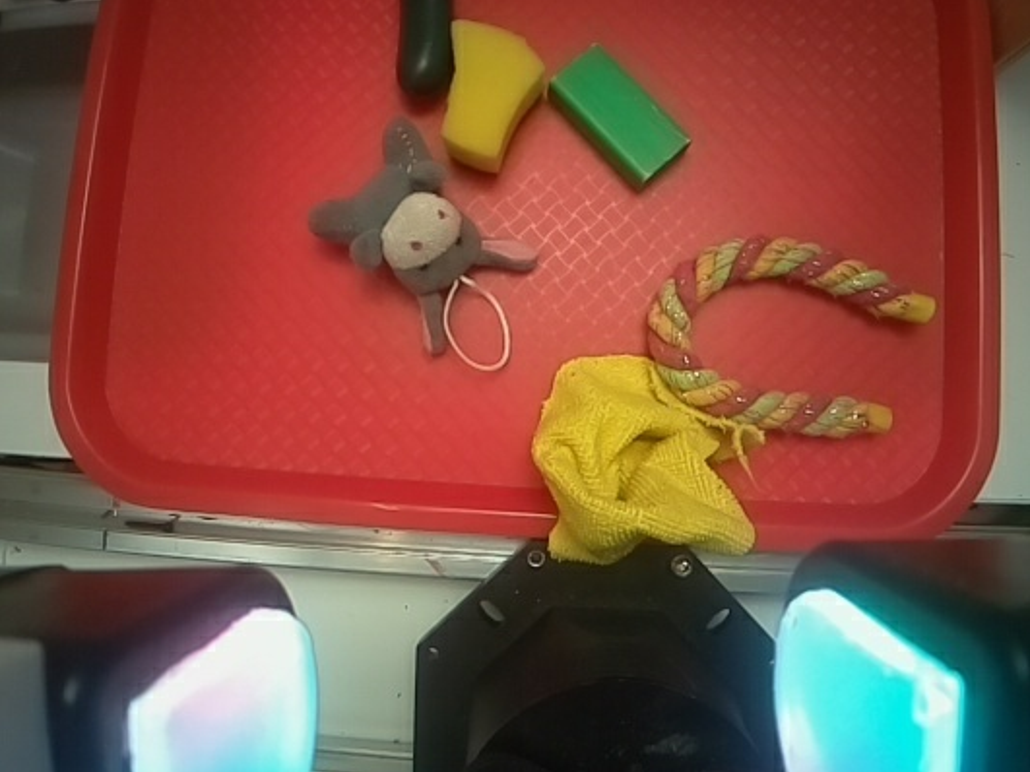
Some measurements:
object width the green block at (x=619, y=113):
1.3 inches.
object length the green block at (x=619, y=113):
2.4 inches.
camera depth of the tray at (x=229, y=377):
11.1 inches.
